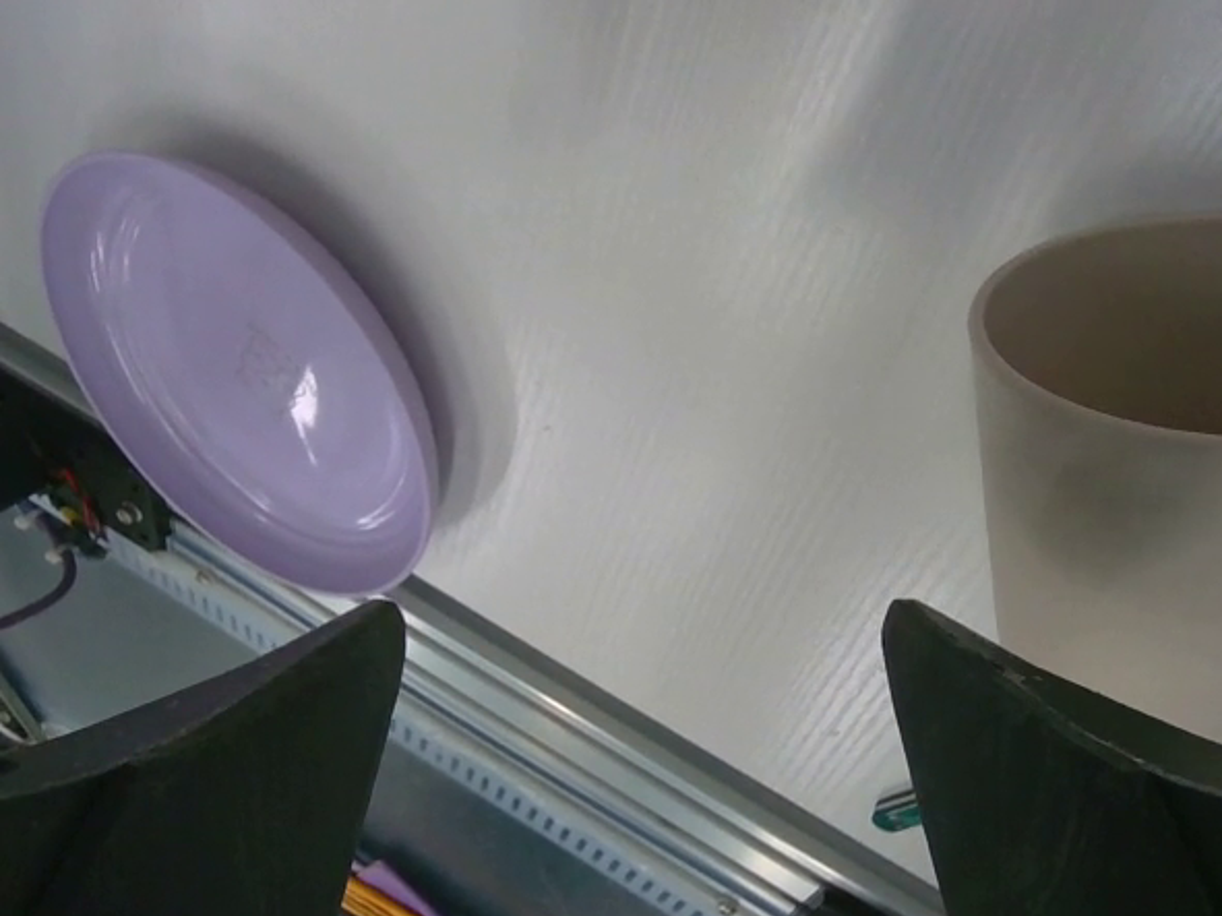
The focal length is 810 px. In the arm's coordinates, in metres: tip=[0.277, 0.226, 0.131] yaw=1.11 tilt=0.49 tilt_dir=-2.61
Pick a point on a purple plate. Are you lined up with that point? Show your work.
Purple plate: pixel (232, 356)
Spot straight below the gripper: (812, 362)
Gap right in the picture ~ -0.252 m
Gap up in the picture ~ -0.048 m
Picture right, in the arm's axes = (cos(yaw), sin(yaw)) = (cos(1.11), sin(1.11)) = (0.445, 0.896)
Picture up, in the arm's axes = (-sin(yaw), cos(yaw)) = (-0.896, 0.445)
Move = gap right * picture right + gap up * picture up = -0.252 * (0.445, 0.896) + (-0.048) * (-0.896, 0.445) = (-0.069, -0.247) m
New position = tip + move = (0.277, 0.226) + (-0.069, -0.247) = (0.208, -0.021) m
Length of the move = sqrt((-0.069)**2 + (-0.247)**2) = 0.256 m
Lined up (within 0.02 m)? 0.256 >= 0.02, so no
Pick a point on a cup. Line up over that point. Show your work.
Cup: pixel (1150, 352)
Spot straight below the gripper: (812, 362)
Gap right in the picture ~ 0.080 m
Gap up in the picture ~ 0.030 m
Picture right, in the arm's axes = (cos(yaw), sin(yaw)) = (cos(1.11), sin(1.11)) = (0.445, 0.896)
Picture up, in the arm's axes = (-sin(yaw), cos(yaw)) = (-0.896, 0.445)
Move = gap right * picture right + gap up * picture up = 0.080 * (0.445, 0.896) + 0.030 * (-0.896, 0.445) = (0.009, 0.085) m
New position = tip + move = (0.277, 0.226) + (0.009, 0.085) = (0.286, 0.311) m
Length of the move = sqrt(0.009**2 + 0.085**2) = 0.085 m
Already lined up (within 0.02 m)? 0.085 >= 0.02, so no
